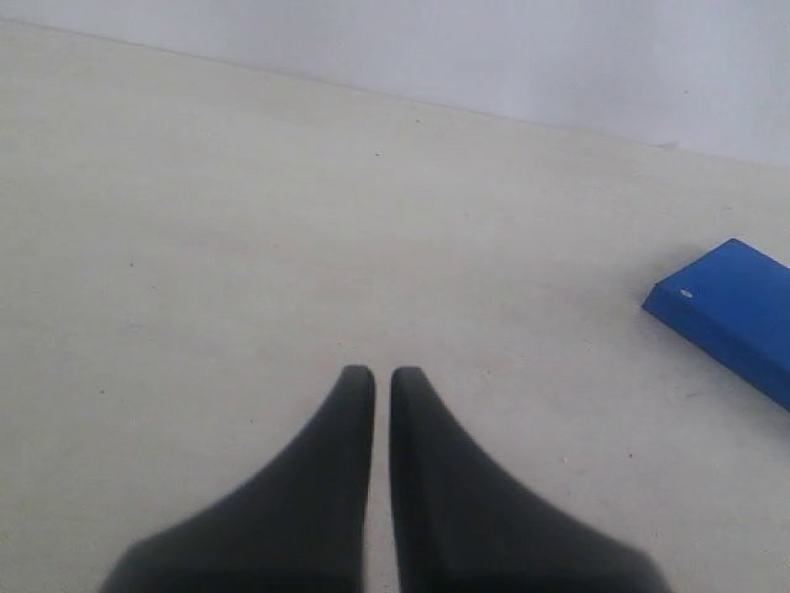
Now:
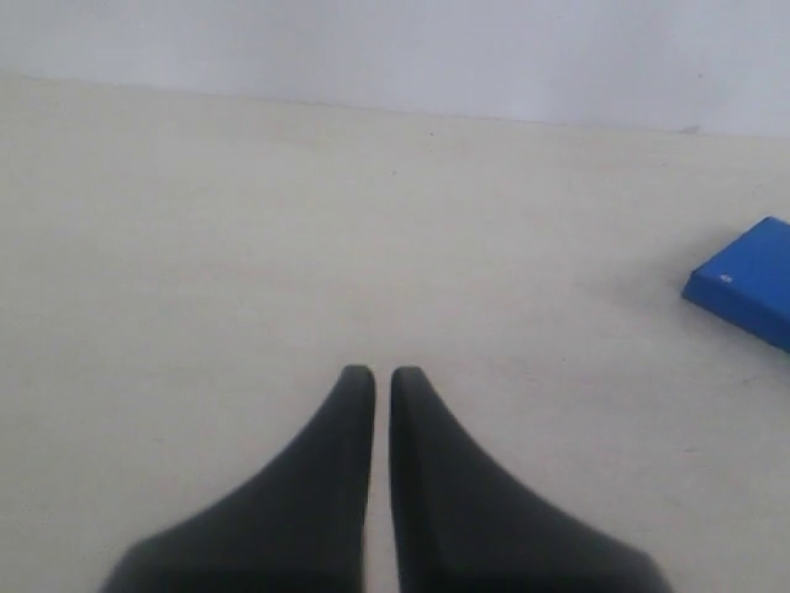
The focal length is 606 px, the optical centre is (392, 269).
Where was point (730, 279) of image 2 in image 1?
[690, 295]
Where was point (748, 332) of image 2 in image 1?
[700, 348]
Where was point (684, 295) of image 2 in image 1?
[644, 306]
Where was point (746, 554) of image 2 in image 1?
[674, 559]
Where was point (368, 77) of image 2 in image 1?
[361, 52]
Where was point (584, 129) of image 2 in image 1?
[568, 131]
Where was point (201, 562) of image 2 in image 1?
on the gripper
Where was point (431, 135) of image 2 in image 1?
[417, 119]
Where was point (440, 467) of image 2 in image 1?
on the gripper
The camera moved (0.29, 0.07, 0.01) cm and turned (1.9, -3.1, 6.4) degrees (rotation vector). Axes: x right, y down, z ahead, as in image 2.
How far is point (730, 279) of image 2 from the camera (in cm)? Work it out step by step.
In image 1: (690, 295)
Lens distortion: small
With the camera's turn undone = (690, 295) rotated by (-1.9, 3.1, -6.4) degrees = (734, 280)
Disparity in x = 734 − 730 = 4 px, too small to triangulate
Estimated depth ≈ 40.2 cm
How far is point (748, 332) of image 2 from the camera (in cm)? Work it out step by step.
In image 1: (700, 348)
Lens distortion: small
With the camera's turn undone = (700, 348) rotated by (-1.9, 3.1, -6.4) degrees = (752, 333)
Disparity in x = 752 − 748 = 4 px, too small to triangulate
Estimated depth ≈ 38.9 cm
